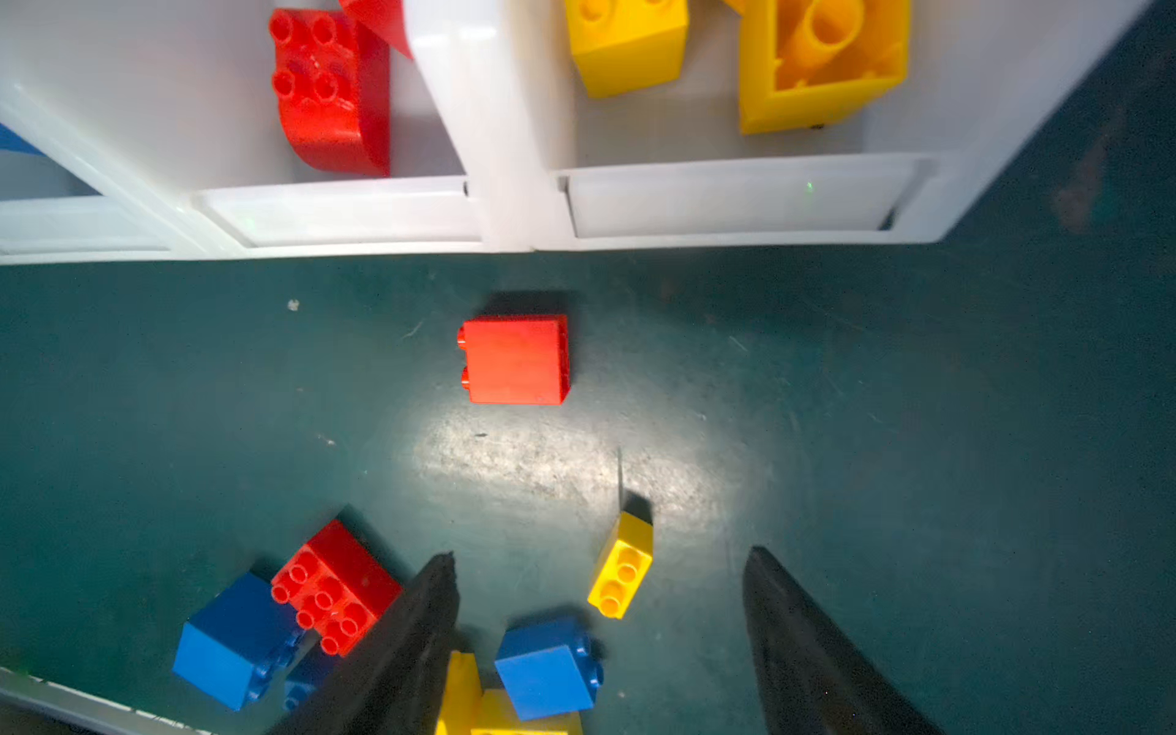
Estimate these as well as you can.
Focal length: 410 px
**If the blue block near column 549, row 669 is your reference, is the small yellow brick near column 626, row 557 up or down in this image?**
up

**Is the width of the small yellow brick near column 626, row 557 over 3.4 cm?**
No

